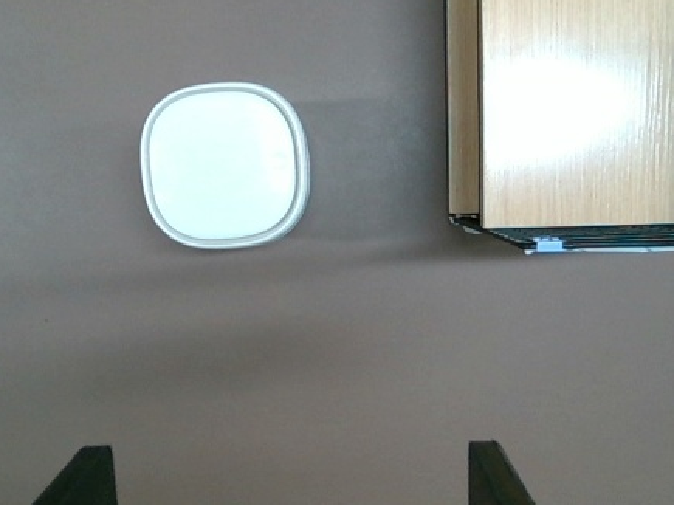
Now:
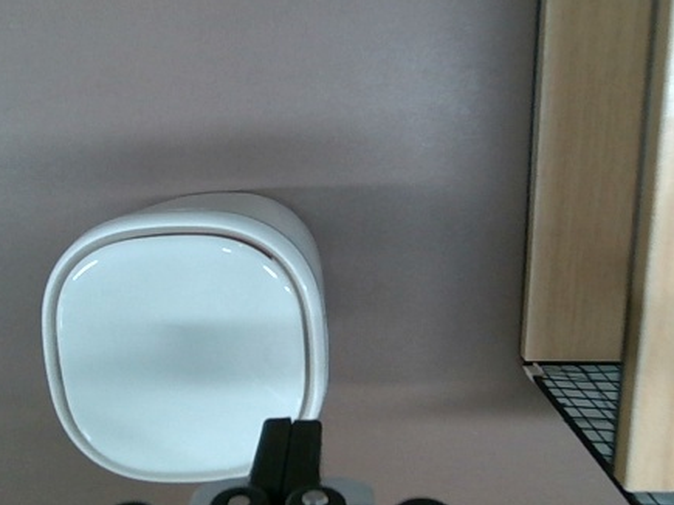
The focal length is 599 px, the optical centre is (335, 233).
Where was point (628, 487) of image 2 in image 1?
[485, 224]
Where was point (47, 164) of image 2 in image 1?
[127, 92]
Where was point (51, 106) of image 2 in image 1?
[131, 53]
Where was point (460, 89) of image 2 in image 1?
[397, 33]
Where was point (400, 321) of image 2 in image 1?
[365, 192]
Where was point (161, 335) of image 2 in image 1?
[212, 150]
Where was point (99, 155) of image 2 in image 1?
[162, 85]
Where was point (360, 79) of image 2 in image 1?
[331, 29]
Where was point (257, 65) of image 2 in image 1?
[265, 23]
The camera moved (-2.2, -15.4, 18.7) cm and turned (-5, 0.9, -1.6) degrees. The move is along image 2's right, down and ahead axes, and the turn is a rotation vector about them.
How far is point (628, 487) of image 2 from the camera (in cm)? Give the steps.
Match in image 1: (485, 224)
Lens distortion: small
Corrected for the turn = (485, 224) rotated by (5, -0.9, 1.6) degrees = (477, 176)
Shift in y = 176 − 487 = -311 px
Pixels from centre = 176 − 233 = -57 px
Depth = (focal length × move down − pixels from centre × move ahead) ÷ shift = (599 × (-15.4) − (-57) × 18.7) ÷ (-311) = (-9224.6 − (-1065.9)) ÷ (-311) = -8158.7 ÷ (-311) = 26.2 cm
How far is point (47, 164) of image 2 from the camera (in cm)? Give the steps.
Match in image 1: (127, 92)
Lens distortion: small
Corrected for the turn = (127, 92) rotated by (5, -0.9, 1.6) degrees = (116, 28)
Shift in y = 28 − 164 = -136 px
Pixels from centre = 28 − 233 = -205 px
Depth = (focal length × move down − pixels from centre × move ahead) ÷ shift = (599 × (-15.4) − (-205) × 18.7) ÷ (-136) = (-9224.6 − (-3833.5)) ÷ (-136) = -5391.1 ÷ (-136) = 39.6 cm
